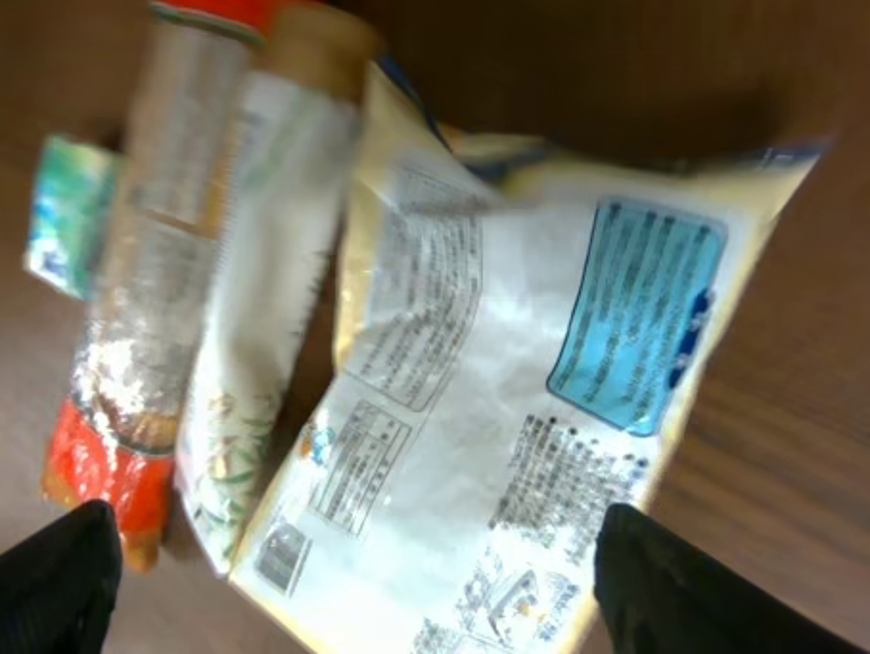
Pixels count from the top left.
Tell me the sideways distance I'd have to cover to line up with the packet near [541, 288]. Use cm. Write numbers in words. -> five centimetres right
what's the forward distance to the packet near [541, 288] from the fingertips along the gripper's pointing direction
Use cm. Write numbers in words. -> nine centimetres
